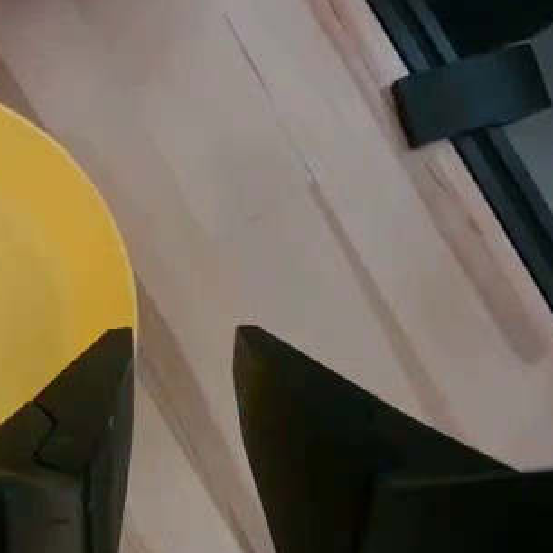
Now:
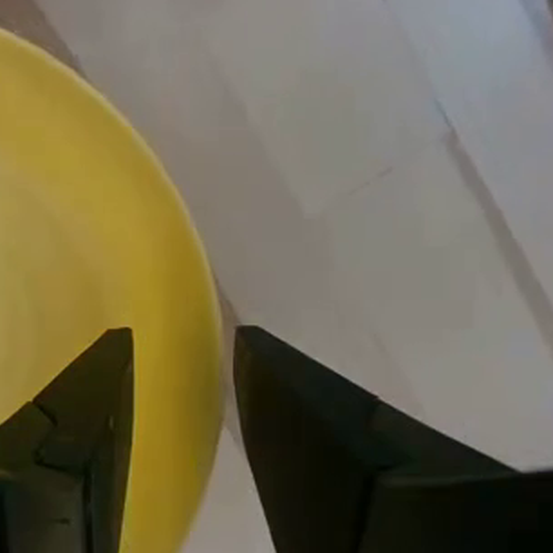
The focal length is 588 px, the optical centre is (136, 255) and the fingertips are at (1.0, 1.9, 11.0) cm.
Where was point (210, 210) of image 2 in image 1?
[142, 236]
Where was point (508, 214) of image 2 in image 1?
[357, 243]
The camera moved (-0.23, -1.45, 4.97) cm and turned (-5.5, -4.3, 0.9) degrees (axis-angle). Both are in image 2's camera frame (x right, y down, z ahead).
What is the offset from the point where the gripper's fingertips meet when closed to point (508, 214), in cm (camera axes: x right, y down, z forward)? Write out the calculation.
In image 1: (357, 243)
Lens distortion: small
Without the rotation = (357, 243) rotated by (5.5, 4.3, -0.9) degrees = (410, 181)
Disparity in x = 410 - 508 = -98 px
Pixels from centre = 410 - 136 = 274 px
Depth = (focal length × move right - pixels from centre × move ahead) / disparity = (588 × (-0.23) - 274 × 4.97) / (-98) = (-135.24 - 1361.78) / (-98) = -1497.02 / (-98) = 15.3 cm
Right of the camera = (x - centre x) × depth / focal length = (508 - 136) × 15.3 / 588 = 9.7 cm
Down from the camera = (y - centre y) × depth / focal length = (214 - 255) × 15.3 / 588 = -1.1 cm
Offset = (right, down, depth) - fingertips = (9.7, -1.1, 15.3) - (1.0, 1.9, 11.0) = (8.7, -3.0, 4.3) cm
Between the fingers? no
